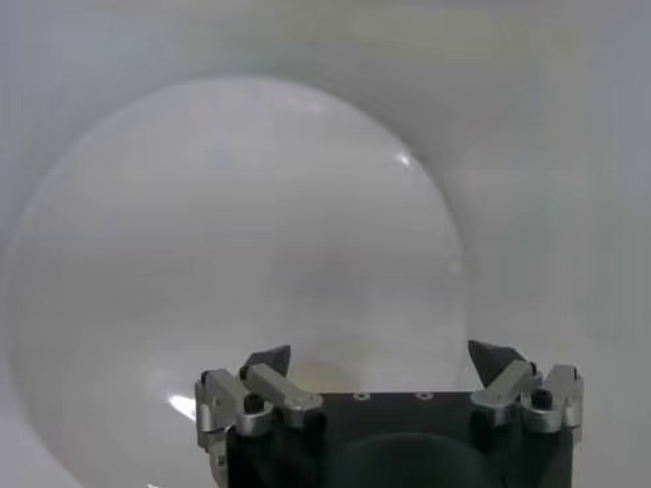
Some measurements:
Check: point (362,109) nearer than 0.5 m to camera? yes
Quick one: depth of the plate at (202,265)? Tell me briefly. Roughly 0.325 m from the viewpoint.
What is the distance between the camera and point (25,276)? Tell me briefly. 0.300 m.
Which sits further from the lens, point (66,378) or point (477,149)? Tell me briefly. It's point (477,149).
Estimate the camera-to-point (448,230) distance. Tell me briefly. Around 0.334 m.
